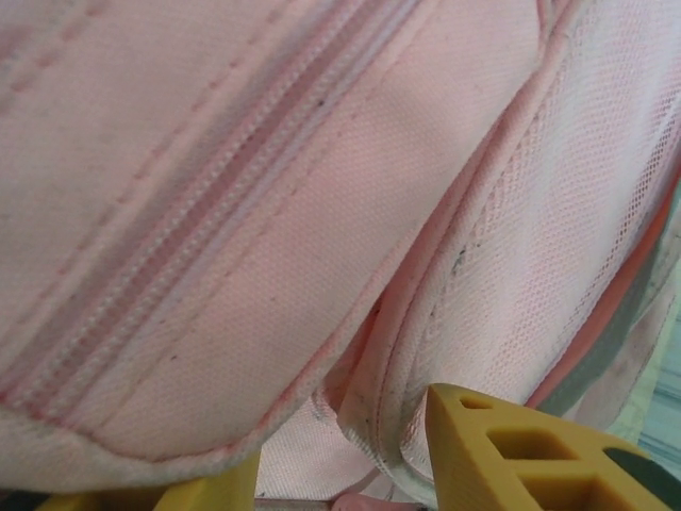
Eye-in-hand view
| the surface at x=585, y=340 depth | 0.136 m |
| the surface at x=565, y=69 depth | 0.076 m |
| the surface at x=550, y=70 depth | 0.075 m |
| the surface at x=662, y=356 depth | 0.526 m |
